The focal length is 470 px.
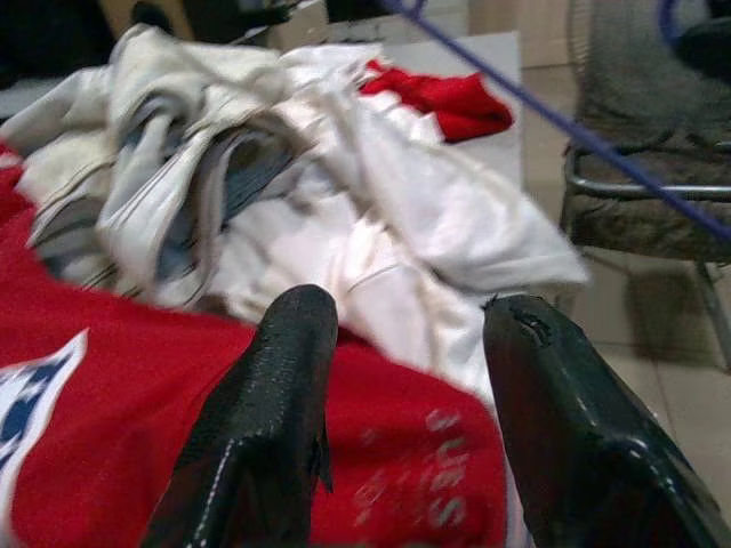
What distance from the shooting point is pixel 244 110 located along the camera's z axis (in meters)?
0.28

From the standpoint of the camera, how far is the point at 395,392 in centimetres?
15.2

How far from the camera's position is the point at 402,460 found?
0.14 m

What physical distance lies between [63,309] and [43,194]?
15.8 centimetres

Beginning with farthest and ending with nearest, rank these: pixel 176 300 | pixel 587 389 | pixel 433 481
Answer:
pixel 176 300
pixel 433 481
pixel 587 389

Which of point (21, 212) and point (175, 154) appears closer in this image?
point (175, 154)

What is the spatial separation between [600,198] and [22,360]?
3.068 ft

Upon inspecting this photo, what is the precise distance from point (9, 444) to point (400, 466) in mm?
150

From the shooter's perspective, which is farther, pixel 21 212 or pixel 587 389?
pixel 21 212

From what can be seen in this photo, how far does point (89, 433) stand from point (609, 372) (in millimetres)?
180

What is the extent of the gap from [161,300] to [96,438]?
0.10 m

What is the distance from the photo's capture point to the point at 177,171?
260 mm

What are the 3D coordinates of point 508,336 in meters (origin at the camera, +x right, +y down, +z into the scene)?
(0.026, 0.011, 0.085)

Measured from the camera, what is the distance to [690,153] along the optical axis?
0.83 meters

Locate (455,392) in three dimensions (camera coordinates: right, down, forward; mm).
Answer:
(28, 38, 150)

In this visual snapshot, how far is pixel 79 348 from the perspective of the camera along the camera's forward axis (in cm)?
22.2

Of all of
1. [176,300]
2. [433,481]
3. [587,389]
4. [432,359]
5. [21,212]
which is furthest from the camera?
[21,212]

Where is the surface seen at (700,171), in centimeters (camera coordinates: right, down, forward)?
(59.1, -18.4, 81.6)

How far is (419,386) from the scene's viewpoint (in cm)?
15.3

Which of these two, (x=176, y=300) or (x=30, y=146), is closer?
(x=176, y=300)

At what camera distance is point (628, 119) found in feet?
2.82

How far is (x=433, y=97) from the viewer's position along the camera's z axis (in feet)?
1.51

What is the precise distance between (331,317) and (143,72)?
30.3 cm
